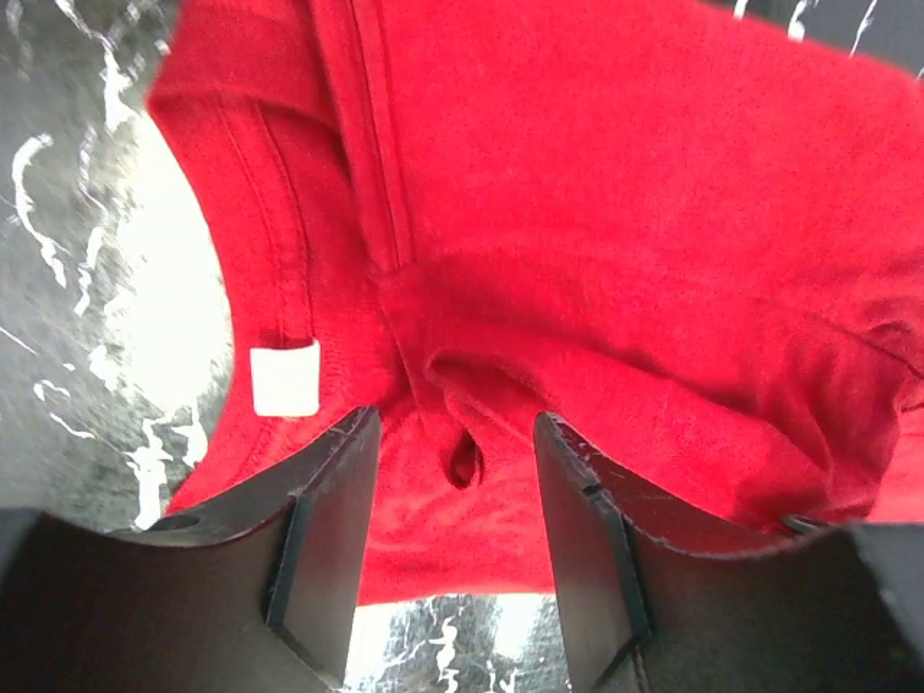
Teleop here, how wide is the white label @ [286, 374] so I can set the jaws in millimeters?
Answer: 20 mm
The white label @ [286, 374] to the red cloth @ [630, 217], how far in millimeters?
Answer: 124 mm
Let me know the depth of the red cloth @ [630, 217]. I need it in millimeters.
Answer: 188 mm
